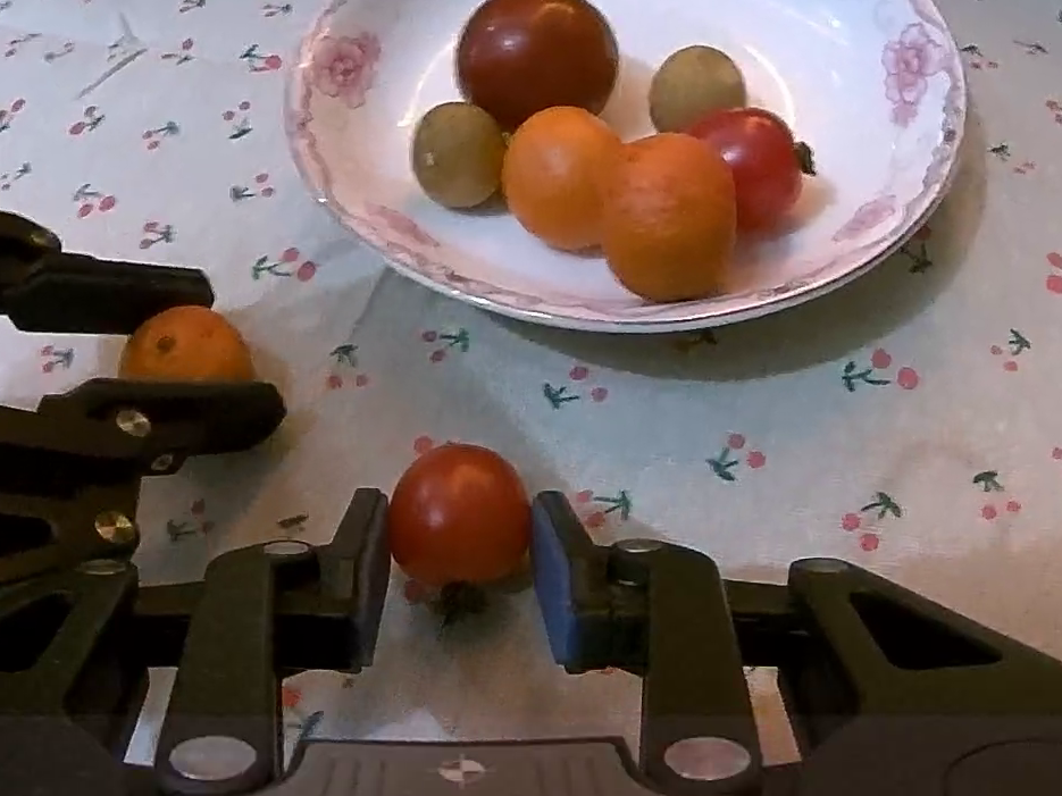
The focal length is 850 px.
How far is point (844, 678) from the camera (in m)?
0.068
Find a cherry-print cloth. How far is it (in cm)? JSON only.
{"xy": [1056, 417], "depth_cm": 16.5}
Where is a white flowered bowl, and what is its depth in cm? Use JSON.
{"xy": [835, 42], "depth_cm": 22.5}
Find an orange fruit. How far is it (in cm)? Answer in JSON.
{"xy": [671, 197], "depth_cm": 16.0}
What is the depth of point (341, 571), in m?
0.107
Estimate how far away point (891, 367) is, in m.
0.181
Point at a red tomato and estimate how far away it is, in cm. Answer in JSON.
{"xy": [457, 503], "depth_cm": 14.1}
